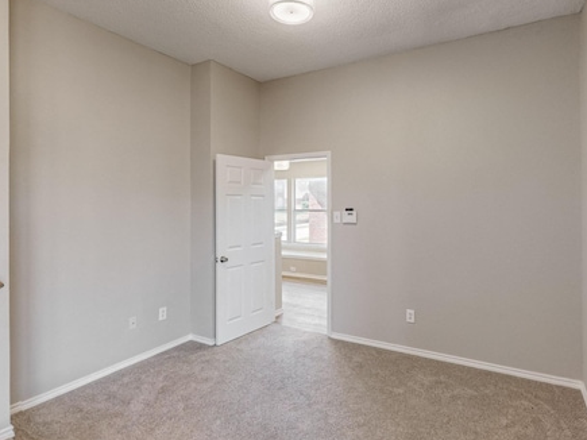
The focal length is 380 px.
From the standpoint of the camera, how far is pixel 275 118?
4430mm

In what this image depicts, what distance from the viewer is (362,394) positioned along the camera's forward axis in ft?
9.60

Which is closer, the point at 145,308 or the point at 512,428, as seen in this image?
the point at 512,428

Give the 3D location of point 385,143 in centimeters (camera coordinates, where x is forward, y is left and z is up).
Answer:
(378, -90, 76)

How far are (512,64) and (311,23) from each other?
170 cm

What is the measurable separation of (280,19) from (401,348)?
3086 mm

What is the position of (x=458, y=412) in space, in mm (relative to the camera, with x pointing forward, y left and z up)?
(2700, -1115, -1302)

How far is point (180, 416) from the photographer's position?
2605 mm

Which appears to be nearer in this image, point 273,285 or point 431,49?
point 431,49

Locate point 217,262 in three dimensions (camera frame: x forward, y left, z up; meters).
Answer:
(3.84, 0.76, -0.42)

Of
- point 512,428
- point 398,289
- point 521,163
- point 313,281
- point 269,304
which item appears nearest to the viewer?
point 512,428

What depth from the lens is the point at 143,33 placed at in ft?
10.4

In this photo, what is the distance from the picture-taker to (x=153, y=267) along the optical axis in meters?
3.60

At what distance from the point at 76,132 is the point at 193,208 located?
136 centimetres

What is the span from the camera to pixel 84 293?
302cm

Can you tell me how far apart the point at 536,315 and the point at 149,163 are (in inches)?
140

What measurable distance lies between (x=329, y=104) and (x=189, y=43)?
1.54 m

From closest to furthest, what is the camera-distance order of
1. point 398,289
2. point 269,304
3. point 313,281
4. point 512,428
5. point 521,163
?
point 512,428 < point 521,163 < point 398,289 < point 269,304 < point 313,281

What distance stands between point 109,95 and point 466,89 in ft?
10.1

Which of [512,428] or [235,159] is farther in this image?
[235,159]

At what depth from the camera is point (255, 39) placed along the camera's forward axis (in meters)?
3.35

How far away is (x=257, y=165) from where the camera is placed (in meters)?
4.31

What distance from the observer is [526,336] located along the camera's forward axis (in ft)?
10.6
